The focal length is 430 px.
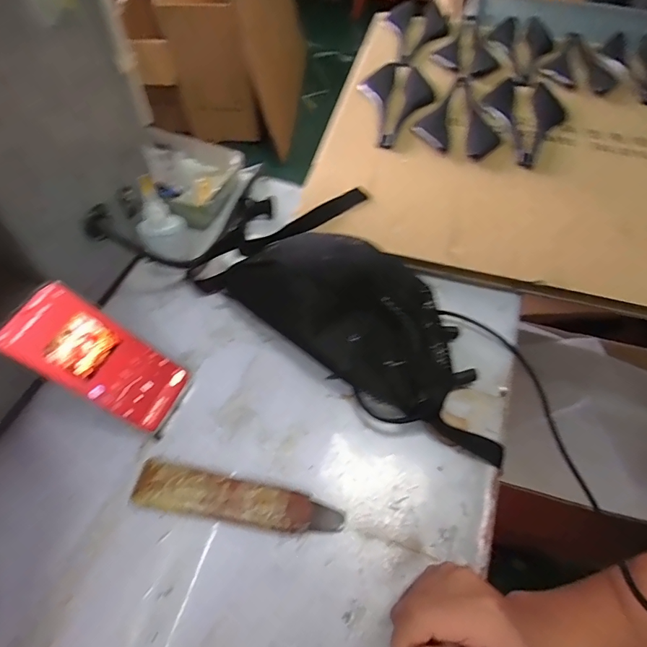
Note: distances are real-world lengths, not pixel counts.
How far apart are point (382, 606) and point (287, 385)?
21.5 centimetres

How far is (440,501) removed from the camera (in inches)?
15.76

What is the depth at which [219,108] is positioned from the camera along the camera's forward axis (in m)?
1.779

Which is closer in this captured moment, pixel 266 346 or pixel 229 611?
pixel 229 611

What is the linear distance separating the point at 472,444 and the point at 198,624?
28.8 cm

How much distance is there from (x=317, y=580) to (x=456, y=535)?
13.0cm

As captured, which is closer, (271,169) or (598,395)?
(598,395)

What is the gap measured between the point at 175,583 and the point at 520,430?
0.657m

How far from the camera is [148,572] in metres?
0.367

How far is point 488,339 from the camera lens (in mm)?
489

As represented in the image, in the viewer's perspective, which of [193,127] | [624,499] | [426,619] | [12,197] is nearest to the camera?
[426,619]

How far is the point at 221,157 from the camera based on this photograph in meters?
0.612

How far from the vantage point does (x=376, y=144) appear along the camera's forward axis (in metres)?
0.653

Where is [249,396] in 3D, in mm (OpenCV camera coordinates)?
(-77, 77, 446)

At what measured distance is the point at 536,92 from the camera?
0.746 m

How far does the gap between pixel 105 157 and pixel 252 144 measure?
1578 millimetres

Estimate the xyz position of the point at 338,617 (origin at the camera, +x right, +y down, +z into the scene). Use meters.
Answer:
(0.012, 0.243, 0.352)

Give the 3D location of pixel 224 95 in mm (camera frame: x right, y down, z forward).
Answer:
(-399, -921, 1726)

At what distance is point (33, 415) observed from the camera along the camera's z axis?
1.364 ft

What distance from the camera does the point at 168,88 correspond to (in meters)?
1.792

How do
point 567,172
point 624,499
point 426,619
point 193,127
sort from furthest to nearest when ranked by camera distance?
point 193,127 → point 624,499 → point 567,172 → point 426,619

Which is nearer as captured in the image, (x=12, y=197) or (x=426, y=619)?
(x=426, y=619)

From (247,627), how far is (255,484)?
0.109 m
